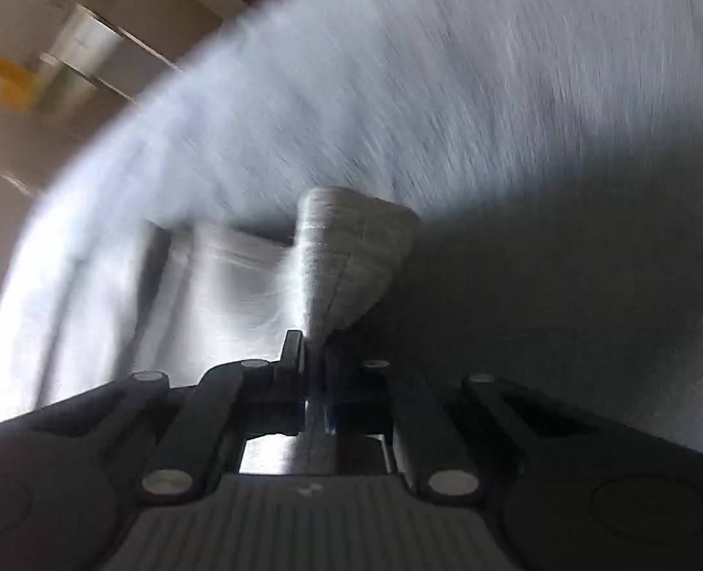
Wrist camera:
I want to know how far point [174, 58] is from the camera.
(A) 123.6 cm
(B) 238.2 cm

(A)

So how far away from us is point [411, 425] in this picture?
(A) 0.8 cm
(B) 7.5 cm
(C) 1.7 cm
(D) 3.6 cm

(B)

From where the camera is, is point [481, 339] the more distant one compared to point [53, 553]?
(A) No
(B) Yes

(B)

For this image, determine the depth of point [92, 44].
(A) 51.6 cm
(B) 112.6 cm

(B)

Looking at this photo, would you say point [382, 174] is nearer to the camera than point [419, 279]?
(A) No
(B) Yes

(A)

